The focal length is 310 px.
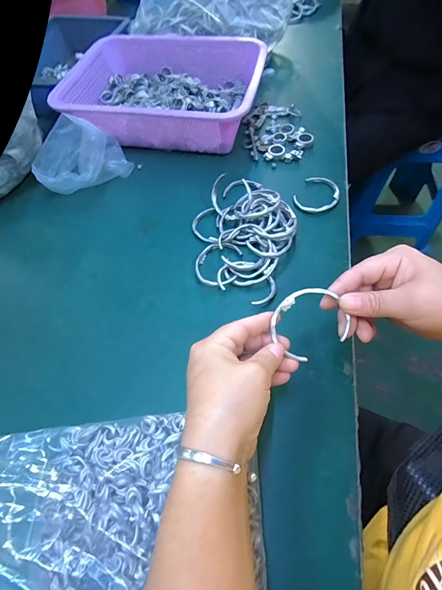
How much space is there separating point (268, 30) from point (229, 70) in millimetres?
106

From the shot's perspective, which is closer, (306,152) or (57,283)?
(57,283)

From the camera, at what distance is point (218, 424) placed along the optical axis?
0.19m

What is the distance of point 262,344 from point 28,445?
225mm

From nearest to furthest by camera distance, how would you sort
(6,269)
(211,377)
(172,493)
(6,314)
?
1. (172,493)
2. (211,377)
3. (6,314)
4. (6,269)

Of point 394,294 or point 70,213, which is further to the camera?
point 70,213

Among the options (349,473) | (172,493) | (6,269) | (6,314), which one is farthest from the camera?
(6,269)

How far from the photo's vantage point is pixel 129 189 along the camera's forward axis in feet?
1.56

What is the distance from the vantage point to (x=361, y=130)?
805mm

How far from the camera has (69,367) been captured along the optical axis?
330 mm

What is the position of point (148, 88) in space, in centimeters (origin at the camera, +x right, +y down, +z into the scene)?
(-12.7, -36.2, 54.5)

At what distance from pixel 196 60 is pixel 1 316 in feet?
1.69

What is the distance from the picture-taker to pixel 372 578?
0.922ft

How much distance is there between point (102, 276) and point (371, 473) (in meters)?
0.39

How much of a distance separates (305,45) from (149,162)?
0.43 m

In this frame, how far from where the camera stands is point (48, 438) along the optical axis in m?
0.29

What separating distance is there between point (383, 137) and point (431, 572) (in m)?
0.91

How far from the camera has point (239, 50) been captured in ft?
1.71

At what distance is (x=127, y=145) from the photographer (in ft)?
1.65

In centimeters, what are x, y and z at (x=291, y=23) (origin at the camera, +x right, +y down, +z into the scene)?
(15.7, -60.8, 69.6)

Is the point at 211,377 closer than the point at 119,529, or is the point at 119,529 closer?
the point at 211,377

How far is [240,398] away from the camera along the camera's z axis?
201 mm

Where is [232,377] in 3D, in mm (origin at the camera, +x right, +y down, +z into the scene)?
(8, 55, 208)
